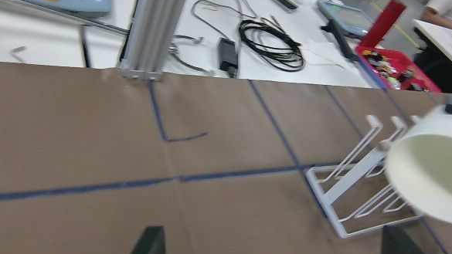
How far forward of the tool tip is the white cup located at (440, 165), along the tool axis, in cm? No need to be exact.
Roughly 16 cm

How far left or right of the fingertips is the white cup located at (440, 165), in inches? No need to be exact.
Right: 6 in

